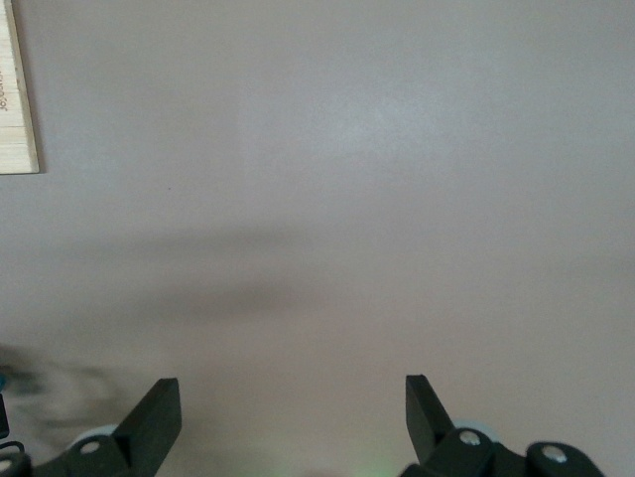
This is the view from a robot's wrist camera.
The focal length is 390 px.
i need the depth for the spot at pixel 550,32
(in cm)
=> 54.0 cm
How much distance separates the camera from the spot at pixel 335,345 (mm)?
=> 617 mm
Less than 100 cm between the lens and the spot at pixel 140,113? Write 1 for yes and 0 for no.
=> 1
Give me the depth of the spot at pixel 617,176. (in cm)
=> 57.9 cm
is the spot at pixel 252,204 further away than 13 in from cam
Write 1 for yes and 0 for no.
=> 1
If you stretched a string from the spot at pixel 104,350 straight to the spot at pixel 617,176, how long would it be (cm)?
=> 84.3 cm
